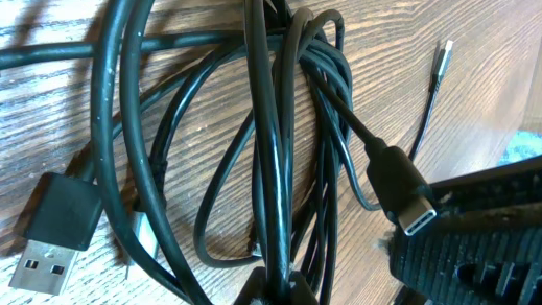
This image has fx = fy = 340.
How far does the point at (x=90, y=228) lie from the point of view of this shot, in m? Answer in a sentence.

The depth is 0.095 m.

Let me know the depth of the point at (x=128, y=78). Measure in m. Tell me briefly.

Estimated at 0.086 m.

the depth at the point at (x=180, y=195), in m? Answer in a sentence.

Its depth is about 0.127 m.

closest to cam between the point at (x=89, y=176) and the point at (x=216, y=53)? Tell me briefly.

Looks like the point at (x=89, y=176).

